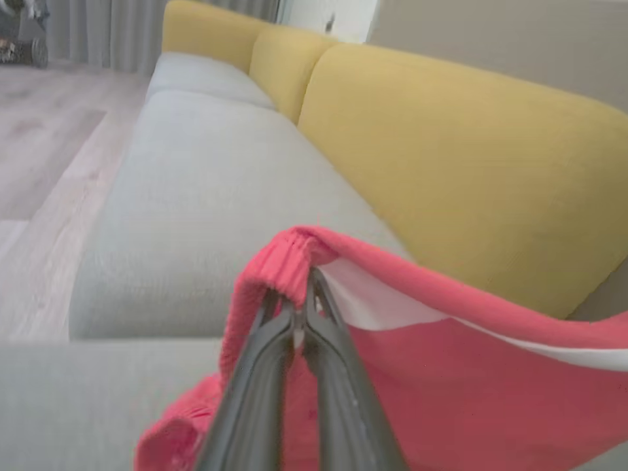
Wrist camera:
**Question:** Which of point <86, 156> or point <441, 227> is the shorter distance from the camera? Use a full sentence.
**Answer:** In the comparison between point <86, 156> and point <441, 227>, the closer to the camera is point <441, 227>.

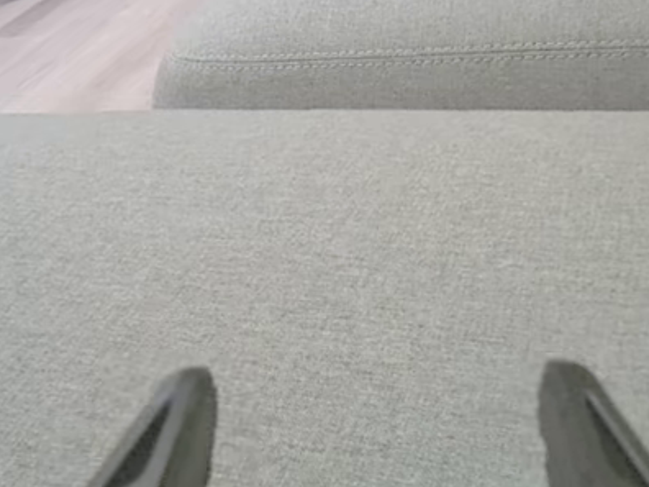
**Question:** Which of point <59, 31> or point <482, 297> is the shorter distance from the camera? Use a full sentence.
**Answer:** In the comparison between point <59, 31> and point <482, 297>, the closer to the camera is point <482, 297>.

